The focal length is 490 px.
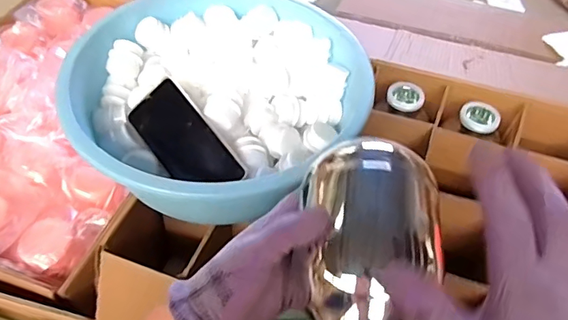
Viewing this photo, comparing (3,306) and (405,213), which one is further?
(3,306)

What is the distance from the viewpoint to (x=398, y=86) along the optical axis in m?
0.78

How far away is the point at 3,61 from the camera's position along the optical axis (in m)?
0.92

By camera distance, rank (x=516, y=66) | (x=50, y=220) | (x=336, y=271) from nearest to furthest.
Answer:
(x=336, y=271), (x=50, y=220), (x=516, y=66)

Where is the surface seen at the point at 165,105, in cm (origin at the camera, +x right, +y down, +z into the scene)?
(-14.1, -6.4, 58.2)

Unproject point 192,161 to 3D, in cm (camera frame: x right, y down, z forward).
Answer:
(-10.5, 0.2, 56.4)

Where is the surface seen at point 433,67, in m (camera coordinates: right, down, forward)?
(0.256, -0.159, 0.843)

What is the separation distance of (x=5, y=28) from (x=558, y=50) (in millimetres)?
1206

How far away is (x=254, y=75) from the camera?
2.159 ft

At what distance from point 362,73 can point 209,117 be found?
19.9 cm

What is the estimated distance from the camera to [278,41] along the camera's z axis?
683mm

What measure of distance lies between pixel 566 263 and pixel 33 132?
32.80 inches

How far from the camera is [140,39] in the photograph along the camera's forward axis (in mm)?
658

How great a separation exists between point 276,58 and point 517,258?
47.6 centimetres

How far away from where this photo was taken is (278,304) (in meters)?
0.39

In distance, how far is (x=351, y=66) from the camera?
0.64 meters

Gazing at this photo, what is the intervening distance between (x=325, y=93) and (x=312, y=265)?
0.35 m

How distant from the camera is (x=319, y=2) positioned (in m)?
1.59

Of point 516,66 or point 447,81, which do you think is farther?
point 516,66

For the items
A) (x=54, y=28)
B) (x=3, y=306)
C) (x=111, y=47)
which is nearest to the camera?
(x=111, y=47)

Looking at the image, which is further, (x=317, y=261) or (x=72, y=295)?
(x=72, y=295)

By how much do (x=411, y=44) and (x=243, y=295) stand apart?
70.5cm

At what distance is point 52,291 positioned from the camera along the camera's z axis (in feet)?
2.29
